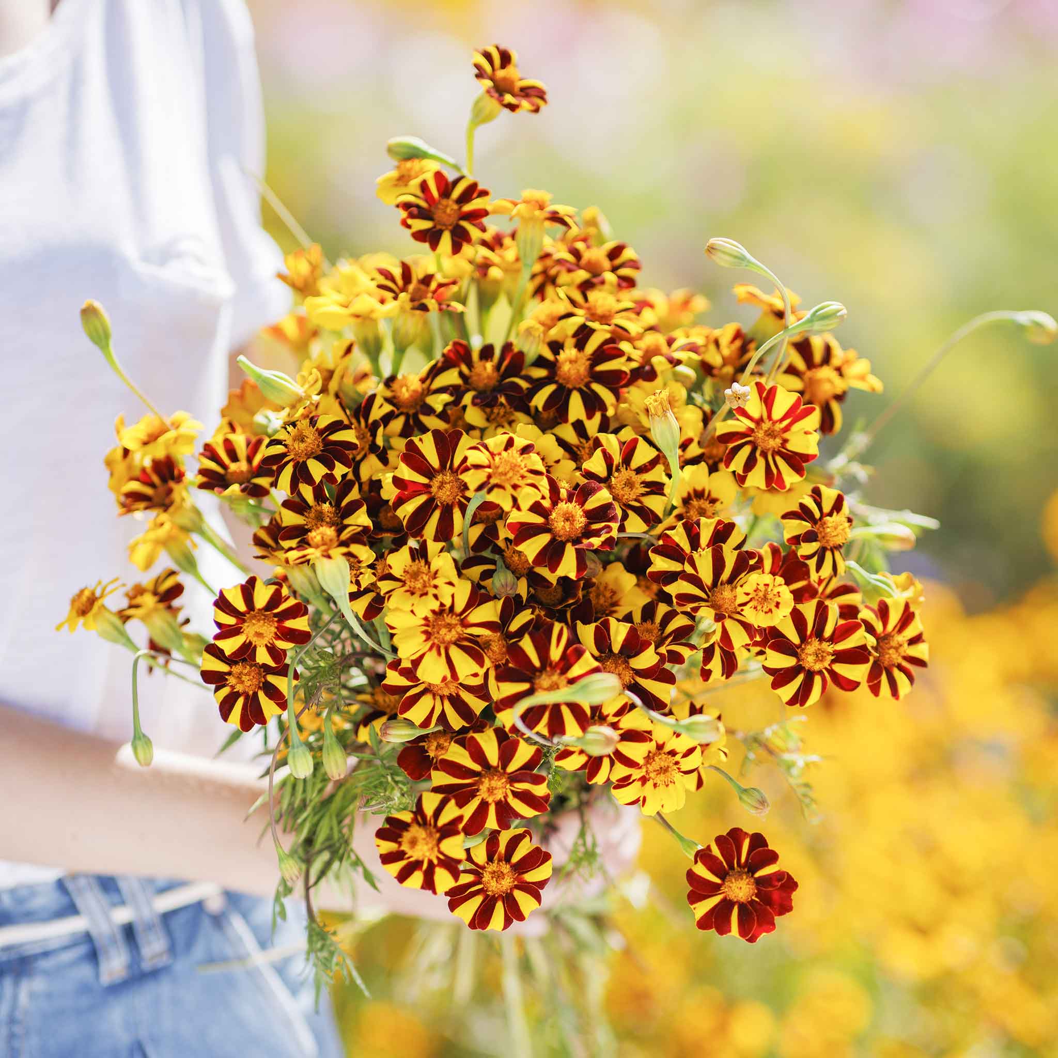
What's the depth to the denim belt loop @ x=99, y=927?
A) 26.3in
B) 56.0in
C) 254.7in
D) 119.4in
A)
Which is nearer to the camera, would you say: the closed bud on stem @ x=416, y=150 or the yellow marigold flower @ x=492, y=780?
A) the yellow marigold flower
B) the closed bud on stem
A)
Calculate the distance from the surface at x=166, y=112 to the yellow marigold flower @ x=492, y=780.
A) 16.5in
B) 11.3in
A)
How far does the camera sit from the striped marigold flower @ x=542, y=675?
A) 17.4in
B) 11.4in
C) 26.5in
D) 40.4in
A)
